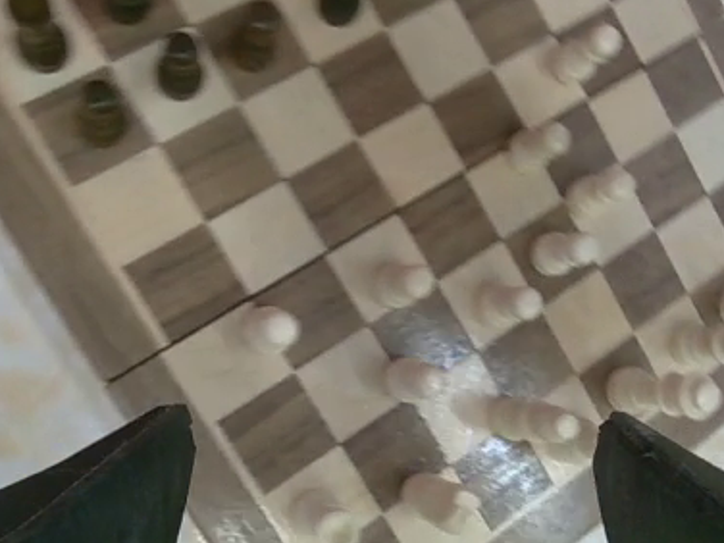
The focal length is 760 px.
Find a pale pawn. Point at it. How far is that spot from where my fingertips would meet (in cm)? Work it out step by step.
Where the fingertips would meet: pixel (388, 433), depth ≈ 14.9 cm
Pale pawn: pixel (439, 499), depth ≈ 25.7 cm
Forward = object depth − fingertip depth = 25.7 − 14.9 = 10.8 cm
Right of the fingertips ≈ 1.8 cm
Down from the fingertips ≈ 3.7 cm
Distance = √(forward² + right² + down²) = √(10.8² + 1.8² + 3.7²) = 11.6 cm
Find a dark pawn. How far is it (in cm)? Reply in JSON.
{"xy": [41, 41], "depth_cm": 22.4}
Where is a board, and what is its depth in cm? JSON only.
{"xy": [332, 162], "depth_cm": 26.3}
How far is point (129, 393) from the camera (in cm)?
24.1
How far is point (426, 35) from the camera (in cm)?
27.5
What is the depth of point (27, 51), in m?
0.228
